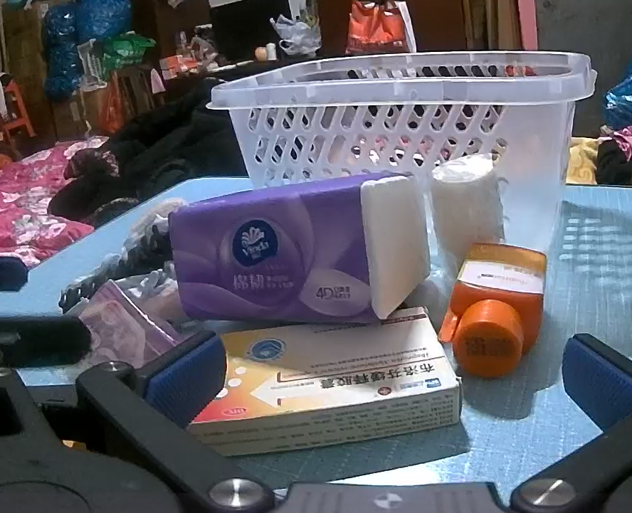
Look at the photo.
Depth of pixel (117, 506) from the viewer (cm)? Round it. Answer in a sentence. Pixel (117, 506) sits 5 cm from the camera.
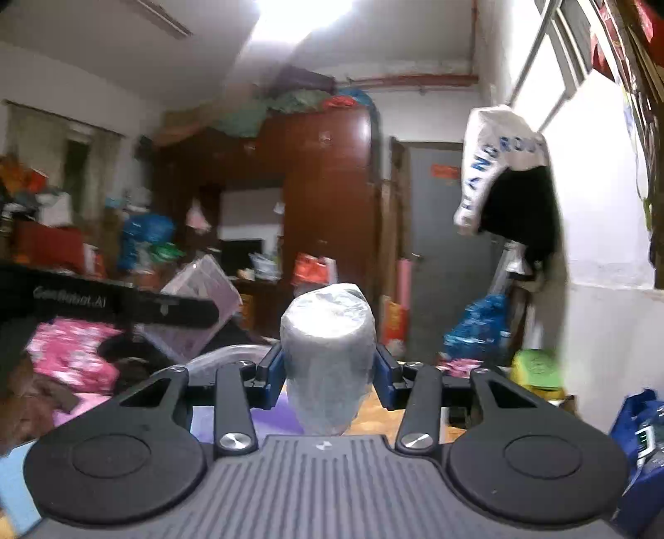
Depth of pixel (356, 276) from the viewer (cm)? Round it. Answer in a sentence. Pixel (356, 276) sits 255 cm from the camera.
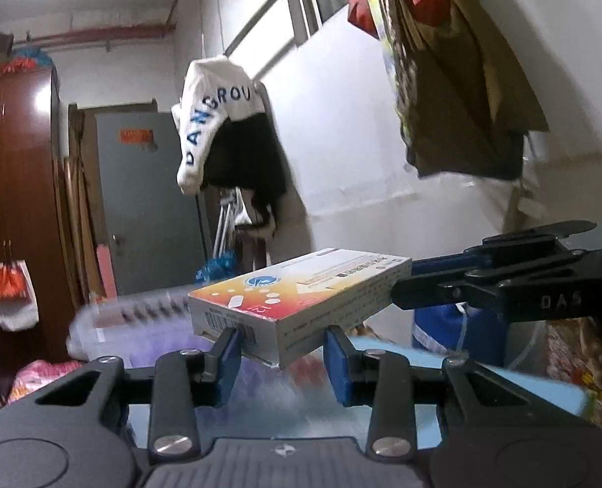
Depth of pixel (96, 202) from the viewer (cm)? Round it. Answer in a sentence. Pixel (96, 202) sits 253 cm from the camera.
